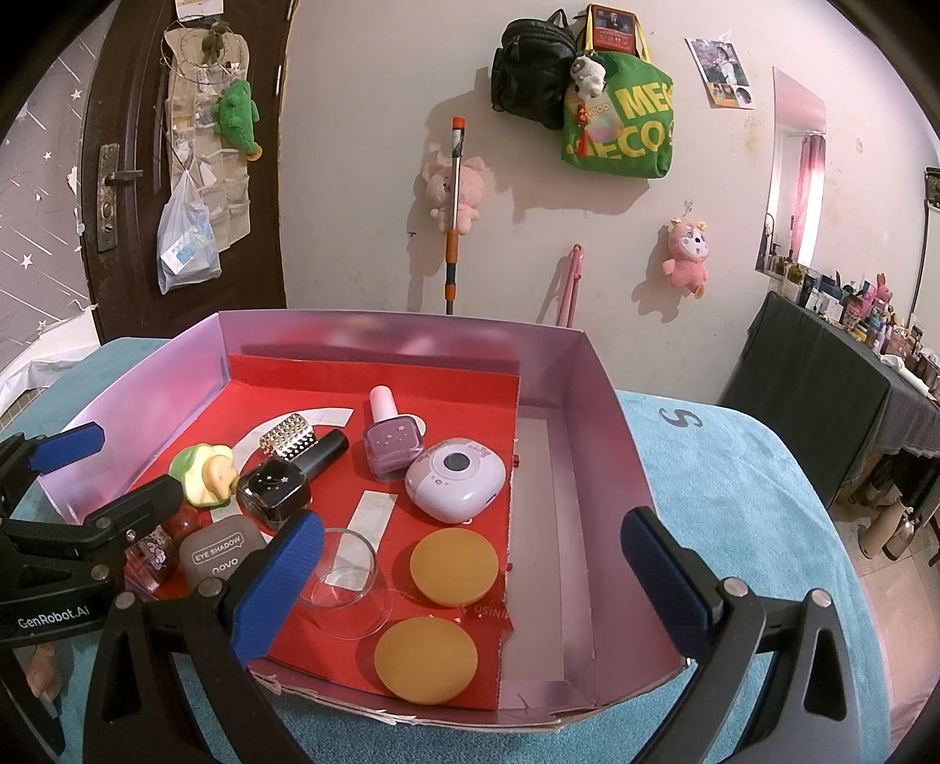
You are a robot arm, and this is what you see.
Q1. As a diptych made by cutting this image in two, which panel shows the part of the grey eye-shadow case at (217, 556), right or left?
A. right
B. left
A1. B

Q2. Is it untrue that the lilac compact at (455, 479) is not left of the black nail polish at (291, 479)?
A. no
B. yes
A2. A

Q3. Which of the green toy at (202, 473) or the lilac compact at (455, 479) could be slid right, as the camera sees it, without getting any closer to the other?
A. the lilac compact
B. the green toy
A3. A

